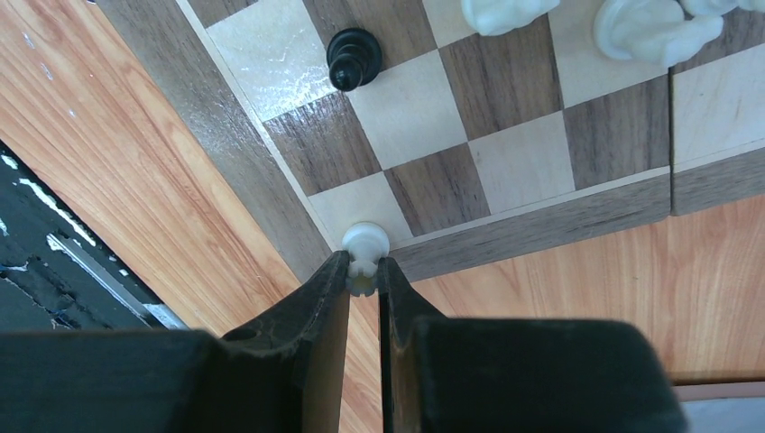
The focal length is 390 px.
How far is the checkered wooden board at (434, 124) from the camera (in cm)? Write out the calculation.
Real size ~ 12.8 cm
Edges: (258, 124), (669, 124)
Apparent size = 669 - 258 = 411 px
Distance = focal length * real size / apparent size = 390 * 12.8 / 411 = 12.1 cm
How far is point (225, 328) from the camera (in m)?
0.229
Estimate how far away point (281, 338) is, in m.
0.068
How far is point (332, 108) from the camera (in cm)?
12.2
